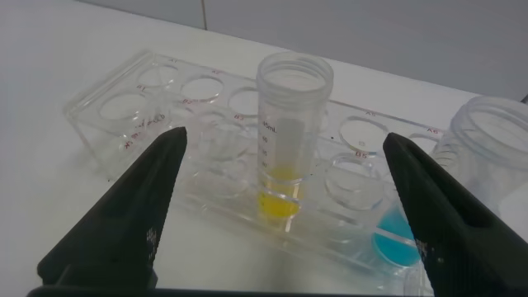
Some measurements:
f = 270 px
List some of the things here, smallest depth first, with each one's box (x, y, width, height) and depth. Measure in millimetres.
1. clear plastic tube: [257, 52, 76, 165], 108 mm
2. clear acrylic tube rack: [64, 50, 379, 238], 296 mm

